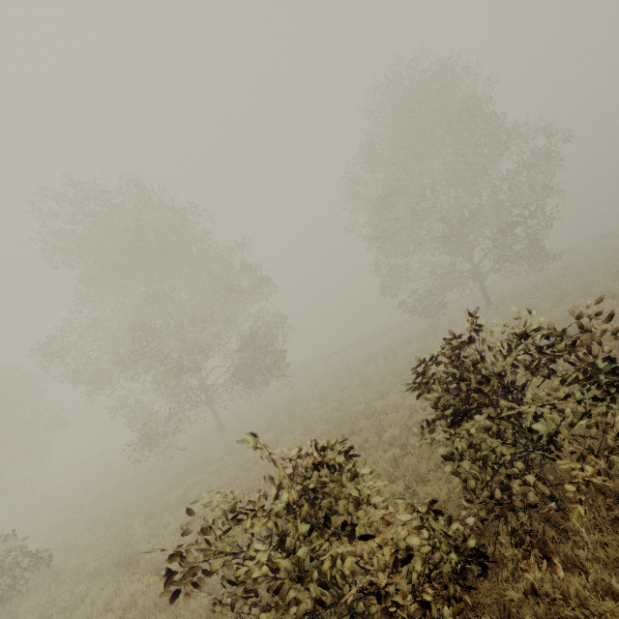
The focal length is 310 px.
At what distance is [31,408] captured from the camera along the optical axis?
25828mm

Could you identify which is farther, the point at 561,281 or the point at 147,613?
the point at 561,281

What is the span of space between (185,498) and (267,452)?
10043mm

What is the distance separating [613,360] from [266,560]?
4.61 metres

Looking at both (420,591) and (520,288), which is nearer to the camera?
(420,591)

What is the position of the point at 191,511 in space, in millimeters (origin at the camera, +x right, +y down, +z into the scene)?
(-1265, 2171, 3332)

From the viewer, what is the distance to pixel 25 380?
90.8 feet

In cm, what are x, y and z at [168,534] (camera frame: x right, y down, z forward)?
(-397, 635, 873)

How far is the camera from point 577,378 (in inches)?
161

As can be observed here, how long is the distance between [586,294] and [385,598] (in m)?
19.1

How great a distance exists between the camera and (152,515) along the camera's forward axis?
11500 millimetres

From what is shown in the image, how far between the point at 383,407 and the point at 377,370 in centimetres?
735

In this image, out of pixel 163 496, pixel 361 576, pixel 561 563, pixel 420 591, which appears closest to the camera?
pixel 420 591

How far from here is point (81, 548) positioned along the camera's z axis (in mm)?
10102

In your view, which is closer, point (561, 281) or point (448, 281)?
point (561, 281)

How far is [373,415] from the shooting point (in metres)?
11.4

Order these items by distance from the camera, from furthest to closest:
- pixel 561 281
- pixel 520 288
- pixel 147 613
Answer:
1. pixel 520 288
2. pixel 561 281
3. pixel 147 613

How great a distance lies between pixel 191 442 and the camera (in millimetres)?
20359

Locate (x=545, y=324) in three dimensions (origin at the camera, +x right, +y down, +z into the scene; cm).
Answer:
(1014, 65, 1332)

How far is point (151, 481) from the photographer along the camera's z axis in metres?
15.2

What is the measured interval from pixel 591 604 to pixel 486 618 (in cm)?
105

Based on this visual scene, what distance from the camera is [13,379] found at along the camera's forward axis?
27.9 metres
